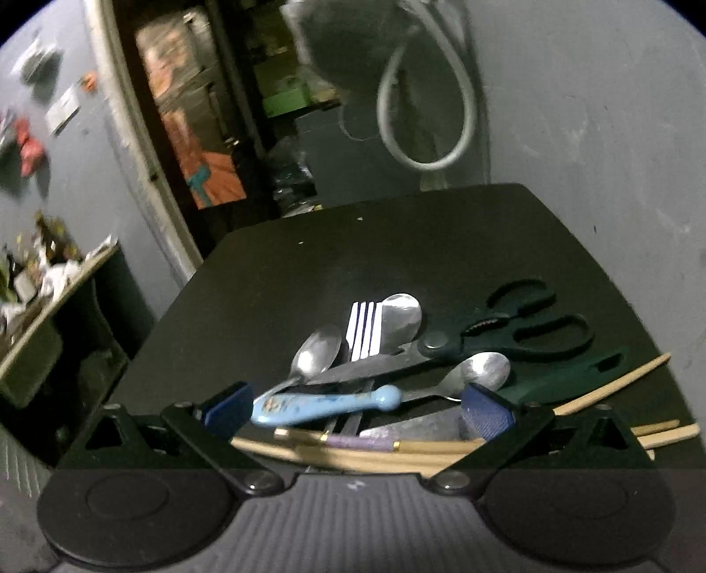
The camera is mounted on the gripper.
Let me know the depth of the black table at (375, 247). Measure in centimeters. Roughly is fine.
35 centimeters or so.
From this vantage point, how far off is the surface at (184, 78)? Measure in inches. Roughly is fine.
The surface at (184, 78) sits about 46 inches away.
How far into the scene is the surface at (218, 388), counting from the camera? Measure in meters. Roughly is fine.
Looks like 0.24 meters.
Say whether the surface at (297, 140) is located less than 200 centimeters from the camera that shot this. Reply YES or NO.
YES.
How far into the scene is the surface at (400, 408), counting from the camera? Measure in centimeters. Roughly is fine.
The surface at (400, 408) sits about 19 centimeters away.
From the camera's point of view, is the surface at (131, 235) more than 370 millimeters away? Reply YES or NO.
YES.
